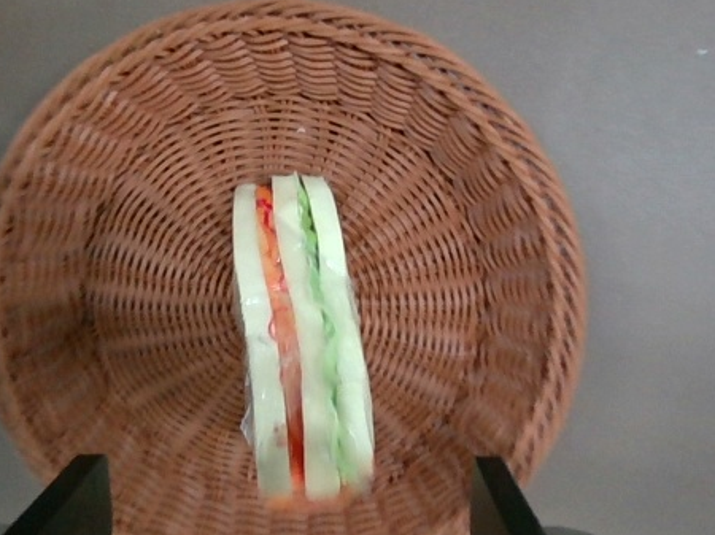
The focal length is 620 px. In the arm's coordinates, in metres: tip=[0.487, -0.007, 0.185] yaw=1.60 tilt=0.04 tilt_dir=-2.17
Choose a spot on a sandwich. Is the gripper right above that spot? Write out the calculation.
Sandwich: at (302, 340)
Spot straight below the gripper: (315, 372)
Error right in the picture ~ -0.006 m
Error up in the picture ~ 0.010 m
Picture right, in the arm's axes = (cos(yaw), sin(yaw)) = (cos(1.60), sin(1.60)) = (-0.029, 1.000)
Picture up, in the arm's axes = (-sin(yaw), cos(yaw)) = (-1.000, -0.029)
Move = error right * picture right + error up * picture up = -0.006 * (-0.029, 1.000) + 0.010 * (-1.000, -0.029) = (-0.010, -0.006) m
New position = tip + move = (0.487, -0.007) + (-0.010, -0.006) = (0.477, -0.013) m
Distance to move = sqrt((-0.010)**2 + (-0.006)**2) = 0.012 m
Lined up (within 0.02 m)? 0.012 < 0.02, so yes
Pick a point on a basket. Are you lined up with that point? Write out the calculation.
Basket: at (464, 197)
Spot straight below the gripper: (315, 372)
Error right in the picture ~ 0.073 m
Error up in the picture ~ 0.065 m
Picture right, in the arm's axes = (cos(yaw), sin(yaw)) = (cos(1.60), sin(1.60)) = (-0.029, 1.000)
Picture up, in the arm's axes = (-sin(yaw), cos(yaw)) = (-1.000, -0.029)
Move = error right * picture right + error up * picture up = 0.073 * (-0.029, 1.000) + 0.065 * (-1.000, -0.029) = (-0.067, 0.071) m
New position = tip + move = (0.487, -0.007) + (-0.067, 0.071) = (0.420, 0.064) m
Distance to move = sqrt((-0.067)**2 + 0.071**2) = 0.098 m
Lined up (within 0.02 m)? 0.098 >= 0.02, so no
